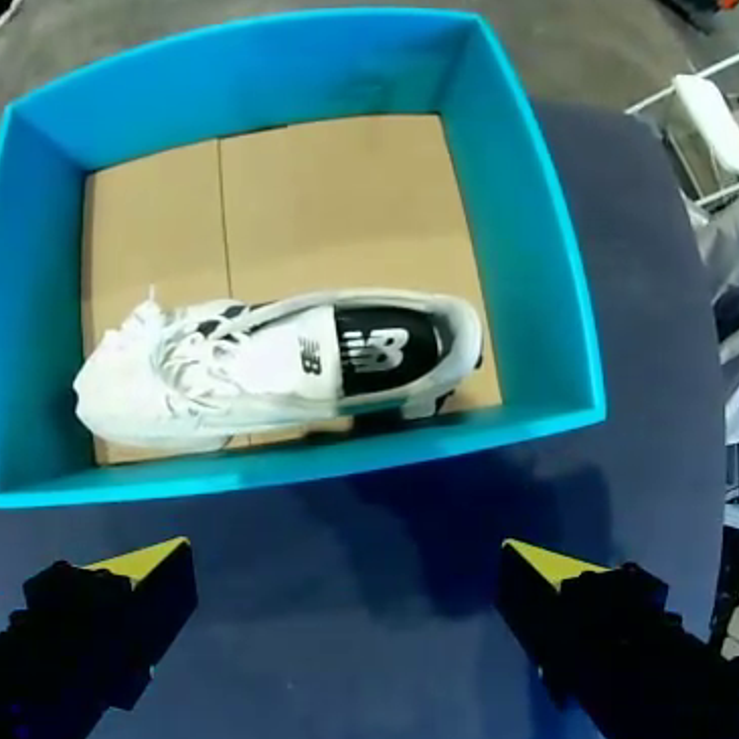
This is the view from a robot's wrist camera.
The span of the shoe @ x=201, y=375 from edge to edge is 0.071 metres.
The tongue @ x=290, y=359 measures 0.058 metres across.
